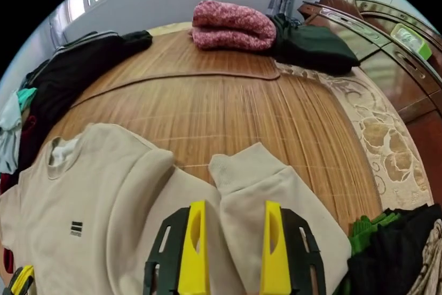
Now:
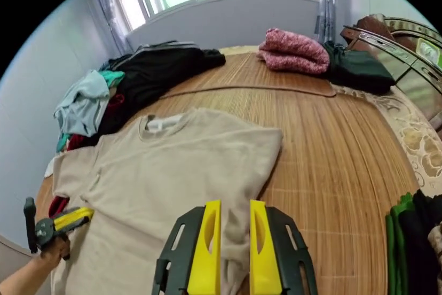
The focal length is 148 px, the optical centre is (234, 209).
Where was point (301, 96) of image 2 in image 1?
[230, 83]
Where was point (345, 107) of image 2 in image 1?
[289, 93]
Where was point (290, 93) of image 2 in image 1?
[216, 79]
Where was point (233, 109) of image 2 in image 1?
[136, 116]
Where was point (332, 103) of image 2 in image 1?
[272, 88]
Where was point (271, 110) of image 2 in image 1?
[184, 110]
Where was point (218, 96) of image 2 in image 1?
[124, 97]
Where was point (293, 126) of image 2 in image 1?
[210, 133]
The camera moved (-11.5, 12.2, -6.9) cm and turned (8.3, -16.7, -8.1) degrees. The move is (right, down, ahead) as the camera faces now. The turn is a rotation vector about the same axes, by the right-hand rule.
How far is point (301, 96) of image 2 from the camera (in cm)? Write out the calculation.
In image 1: (230, 83)
Lens distortion: too large to triangulate
Depth by eye ~ 43.4 cm
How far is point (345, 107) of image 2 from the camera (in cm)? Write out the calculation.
In image 1: (289, 93)
Lens distortion: too large to triangulate
Depth by eye ~ 39.6 cm
